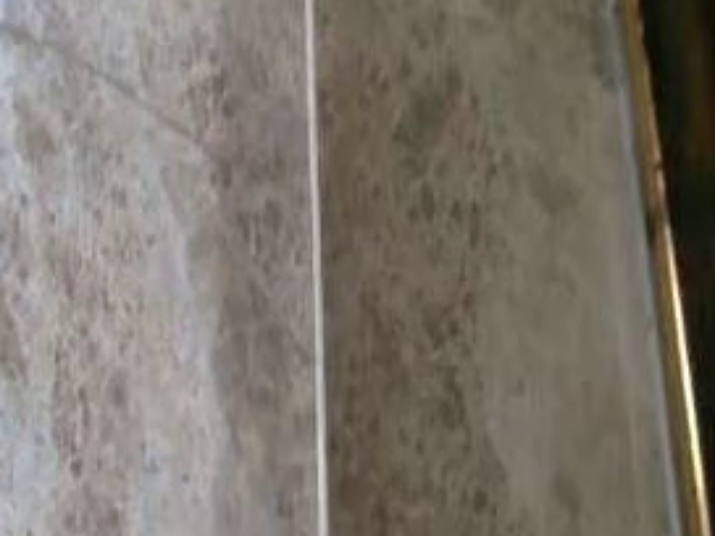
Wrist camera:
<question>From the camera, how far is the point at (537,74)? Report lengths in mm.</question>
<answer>285 mm</answer>
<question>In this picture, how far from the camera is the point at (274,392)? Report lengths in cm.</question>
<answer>30.8 cm</answer>
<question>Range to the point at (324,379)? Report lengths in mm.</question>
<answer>325 mm</answer>
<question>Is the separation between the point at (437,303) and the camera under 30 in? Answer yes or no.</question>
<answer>yes</answer>
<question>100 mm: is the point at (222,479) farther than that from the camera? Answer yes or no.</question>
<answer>yes</answer>
